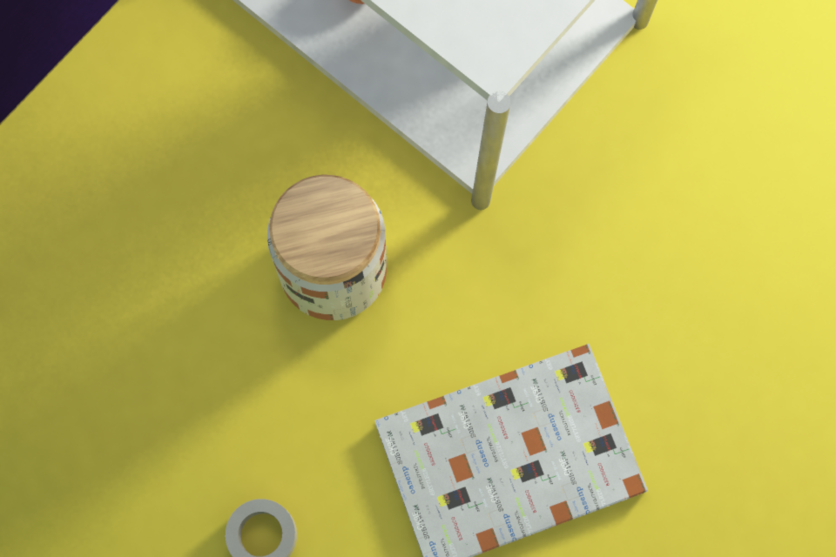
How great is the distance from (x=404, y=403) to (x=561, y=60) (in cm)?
30.0

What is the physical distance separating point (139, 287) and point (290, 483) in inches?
7.50

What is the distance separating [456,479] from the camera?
3.253 feet

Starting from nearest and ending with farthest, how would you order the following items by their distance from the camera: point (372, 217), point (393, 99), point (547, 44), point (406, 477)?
point (547, 44)
point (372, 217)
point (406, 477)
point (393, 99)

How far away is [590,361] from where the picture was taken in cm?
101.4

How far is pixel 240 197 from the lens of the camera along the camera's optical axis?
3.467 feet

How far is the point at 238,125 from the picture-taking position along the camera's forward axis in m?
1.071

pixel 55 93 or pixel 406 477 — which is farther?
pixel 55 93

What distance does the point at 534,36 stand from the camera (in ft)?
2.848

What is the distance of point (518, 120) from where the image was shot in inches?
41.82

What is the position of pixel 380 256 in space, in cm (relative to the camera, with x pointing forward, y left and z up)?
(94.4, 2.6, 1.5)

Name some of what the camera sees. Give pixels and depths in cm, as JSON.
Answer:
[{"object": "jar", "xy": [328, 246], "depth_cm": 92.5}]

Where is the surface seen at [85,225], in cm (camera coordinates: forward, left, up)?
(105.0, 25.7, 4.1)

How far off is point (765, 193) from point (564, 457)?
0.266 meters

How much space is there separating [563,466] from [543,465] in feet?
0.048

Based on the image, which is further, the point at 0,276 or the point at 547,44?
the point at 0,276

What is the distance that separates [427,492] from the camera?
38.94 inches

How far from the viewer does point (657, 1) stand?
1.102m
